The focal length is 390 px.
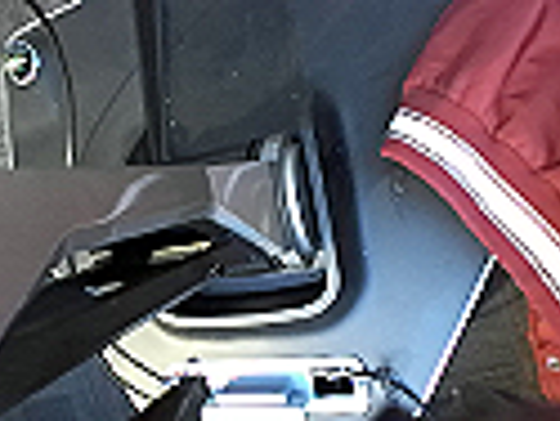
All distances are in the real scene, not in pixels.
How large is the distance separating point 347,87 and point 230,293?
0.794 feet

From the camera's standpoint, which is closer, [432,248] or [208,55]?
[432,248]

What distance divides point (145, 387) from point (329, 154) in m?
0.349

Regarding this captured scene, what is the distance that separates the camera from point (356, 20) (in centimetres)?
38.0

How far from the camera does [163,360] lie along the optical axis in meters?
0.454

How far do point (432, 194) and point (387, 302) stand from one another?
0.356ft

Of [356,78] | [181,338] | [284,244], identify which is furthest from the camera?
[181,338]

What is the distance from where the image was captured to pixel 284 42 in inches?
15.95

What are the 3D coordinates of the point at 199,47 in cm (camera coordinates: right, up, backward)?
(-9.5, 19.1, -45.6)

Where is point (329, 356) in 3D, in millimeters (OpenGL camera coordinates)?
(49, -147, -395)

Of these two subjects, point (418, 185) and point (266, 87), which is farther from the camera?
point (266, 87)

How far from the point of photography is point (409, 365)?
371 millimetres

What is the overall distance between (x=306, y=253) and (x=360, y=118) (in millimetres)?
140

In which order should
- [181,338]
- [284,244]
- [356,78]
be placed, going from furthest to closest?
[181,338] → [356,78] → [284,244]

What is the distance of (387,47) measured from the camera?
1.216 feet

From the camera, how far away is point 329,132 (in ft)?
1.272

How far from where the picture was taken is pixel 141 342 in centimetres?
46.0

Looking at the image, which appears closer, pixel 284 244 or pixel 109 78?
pixel 284 244

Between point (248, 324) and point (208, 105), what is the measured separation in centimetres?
25.3

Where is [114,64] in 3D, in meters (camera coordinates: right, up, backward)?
(-0.204, 0.179, -0.474)

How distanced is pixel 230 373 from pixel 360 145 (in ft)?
0.923

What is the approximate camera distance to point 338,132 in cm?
38.5

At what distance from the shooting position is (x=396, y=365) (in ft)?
1.231
